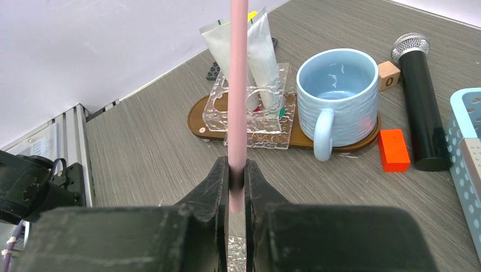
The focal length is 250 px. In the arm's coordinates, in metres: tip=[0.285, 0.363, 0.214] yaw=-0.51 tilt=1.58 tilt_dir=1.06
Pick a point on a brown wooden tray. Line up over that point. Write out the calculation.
Brown wooden tray: pixel (301, 141)
Where the gripper would land: (281, 251)
Error right in the picture ~ 0.046 m
Error up in the picture ~ 0.133 m
Picture right, in the arm's axes = (cos(yaw), sin(yaw)) = (cos(-0.51), sin(-0.51)) = (0.873, -0.488)
Picture up, in the arm's axes = (-sin(yaw), cos(yaw)) = (0.488, 0.873)
Move = error right * picture right + error up * picture up = 0.046 * (0.873, -0.488) + 0.133 * (0.488, 0.873) = (0.105, 0.094) m
Target = tip + move = (0.285, 0.363) + (0.105, 0.094) = (0.390, 0.457) m
Length of the move = sqrt(0.105**2 + 0.094**2) = 0.141 m
Lined up to begin with (within 0.02 m)? 0.141 >= 0.02, so no
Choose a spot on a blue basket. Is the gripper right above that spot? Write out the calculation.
Blue basket: pixel (463, 131)
Where the gripper would land: (281, 251)
Error right in the picture ~ 0.198 m
Error up in the picture ~ 0.073 m
Picture right, in the arm's axes = (cos(yaw), sin(yaw)) = (cos(-0.51), sin(-0.51)) = (0.873, -0.488)
Picture up, in the arm's axes = (-sin(yaw), cos(yaw)) = (0.488, 0.873)
Move = error right * picture right + error up * picture up = 0.198 * (0.873, -0.488) + 0.073 * (0.488, 0.873) = (0.208, -0.033) m
Target = tip + move = (0.285, 0.363) + (0.208, -0.033) = (0.493, 0.330) m
Length of the move = sqrt(0.208**2 + (-0.033)**2) = 0.211 m
Lined up (within 0.02 m)? 0.211 >= 0.02, so no
